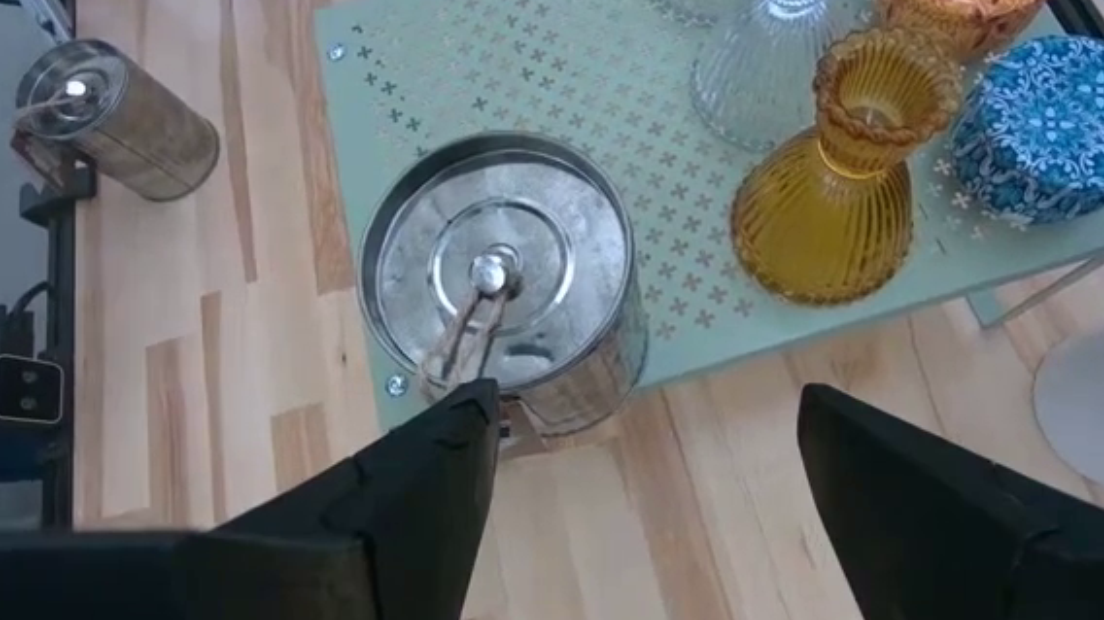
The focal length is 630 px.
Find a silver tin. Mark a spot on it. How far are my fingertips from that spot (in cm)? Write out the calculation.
Where the fingertips would meet: pixel (652, 406), depth ≈ 10.9 cm
Silver tin: pixel (127, 121), depth ≈ 40.3 cm
Ahead = object depth - fingertip depth = 40.3 - 10.9 = 29.4 cm
Right of the fingertips ≈ -30.9 cm
Down from the fingertips ≈ -13.3 cm
Distance = √(ahead² + right² + down²) = √(29.4² + (-30.9)² + (-13.3)²) = 44.7 cm
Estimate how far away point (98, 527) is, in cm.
40.2
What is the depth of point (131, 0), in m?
0.54
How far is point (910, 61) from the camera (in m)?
0.16
